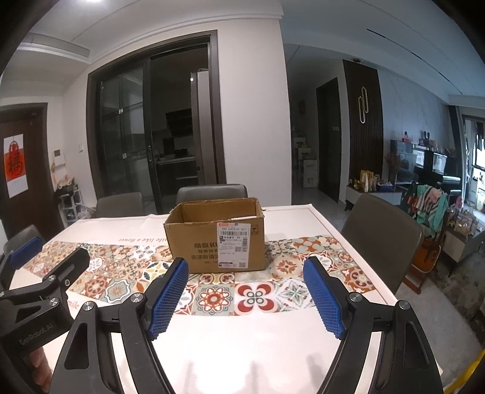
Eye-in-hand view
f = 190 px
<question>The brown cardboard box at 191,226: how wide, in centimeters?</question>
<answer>22.6 centimeters</answer>
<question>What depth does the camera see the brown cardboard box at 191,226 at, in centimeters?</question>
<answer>It's about 39.9 centimeters away.</answer>
